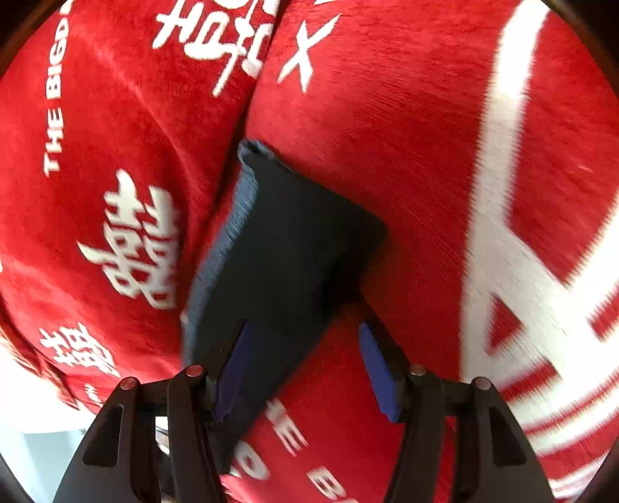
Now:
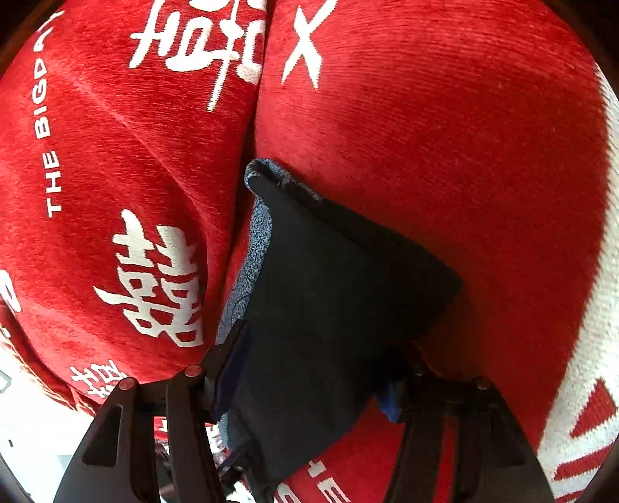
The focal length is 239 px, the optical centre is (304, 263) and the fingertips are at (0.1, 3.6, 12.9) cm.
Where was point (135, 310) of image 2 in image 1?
[115, 268]
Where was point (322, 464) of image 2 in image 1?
[279, 403]
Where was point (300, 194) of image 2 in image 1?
[278, 168]
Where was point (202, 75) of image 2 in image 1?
[213, 64]
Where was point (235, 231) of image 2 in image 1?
[217, 198]
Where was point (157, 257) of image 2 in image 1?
[144, 218]
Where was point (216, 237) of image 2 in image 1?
[201, 202]
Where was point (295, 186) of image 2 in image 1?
[277, 162]
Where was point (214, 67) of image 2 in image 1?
[224, 59]
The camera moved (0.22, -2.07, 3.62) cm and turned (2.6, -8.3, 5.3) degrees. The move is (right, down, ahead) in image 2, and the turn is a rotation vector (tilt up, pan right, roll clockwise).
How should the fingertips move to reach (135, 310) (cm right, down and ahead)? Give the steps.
In image 1: (115, 268)
Lens distortion: too large to triangulate
Depth ≈ 25.2 cm
Right of the camera ≈ -22.3 cm
Down from the camera ≈ 6.2 cm
Offset = (right, down, depth) - fingertips = (-22.3, 6.2, 25.2) - (0.1, 3.6, 12.9) = (-22.4, 2.6, 12.3) cm
Between the fingers? no
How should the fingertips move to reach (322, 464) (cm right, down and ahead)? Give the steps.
In image 1: (279, 403)
Lens distortion: too large to triangulate
Depth ≈ 11.6 cm
Right of the camera ≈ 1.2 cm
Down from the camera ≈ 13.3 cm
Offset = (right, down, depth) - fingertips = (1.2, 13.3, 11.6) - (0.1, 3.6, 12.9) = (1.1, 9.7, -1.3) cm
Between the fingers? no
